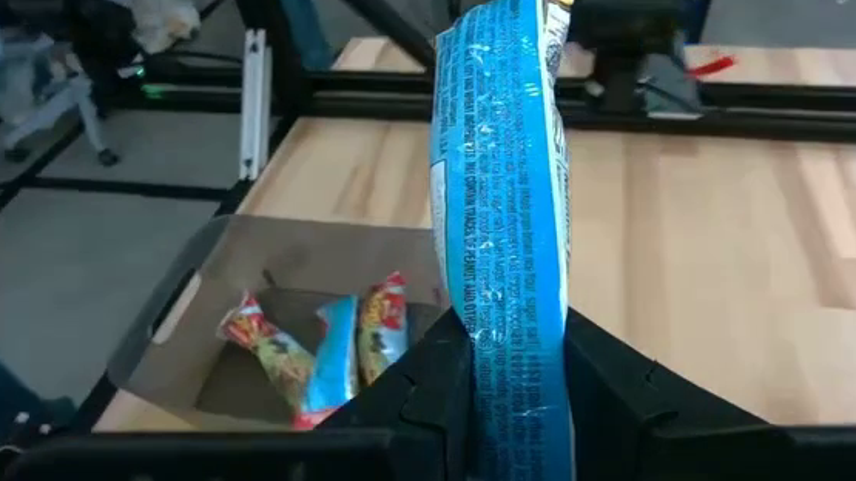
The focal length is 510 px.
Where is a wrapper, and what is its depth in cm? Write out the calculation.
Position in the image: (498, 161)
Opposite edges: (439, 253), (568, 252)
Span in pixels = sqrt((568 - 439)^2 + (253 - 252)^2) = 129 px
Real span ≈ 2.3 cm
Depth = focal length * real span / span in pixels = 510 * 2.3 / 129 = 9.1 cm
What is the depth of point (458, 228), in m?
0.093
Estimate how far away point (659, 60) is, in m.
0.513
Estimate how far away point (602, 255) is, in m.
0.426
